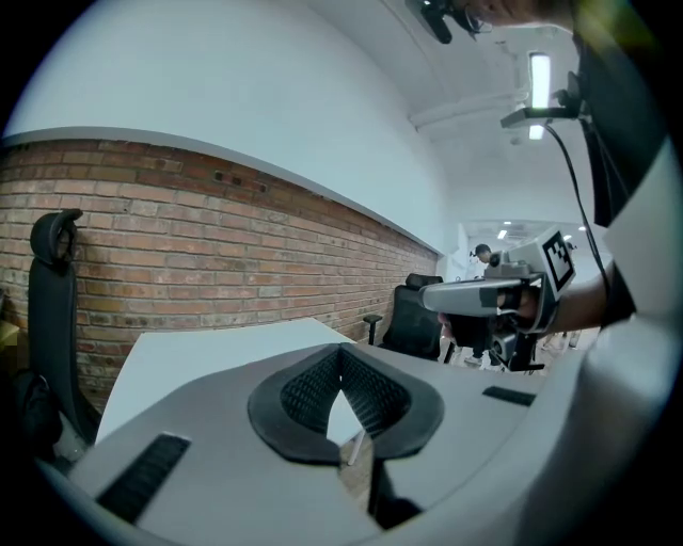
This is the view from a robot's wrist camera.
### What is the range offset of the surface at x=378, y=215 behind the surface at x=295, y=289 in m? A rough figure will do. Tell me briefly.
0.25 m, approximately.

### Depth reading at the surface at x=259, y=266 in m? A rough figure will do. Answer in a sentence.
The camera is 0.66 m from the surface at x=259, y=266.

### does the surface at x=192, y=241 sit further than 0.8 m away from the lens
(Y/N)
N

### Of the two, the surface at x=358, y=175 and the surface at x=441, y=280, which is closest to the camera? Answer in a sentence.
I'd say the surface at x=358, y=175.

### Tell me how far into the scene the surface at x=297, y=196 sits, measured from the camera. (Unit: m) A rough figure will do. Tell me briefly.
About 0.75 m.

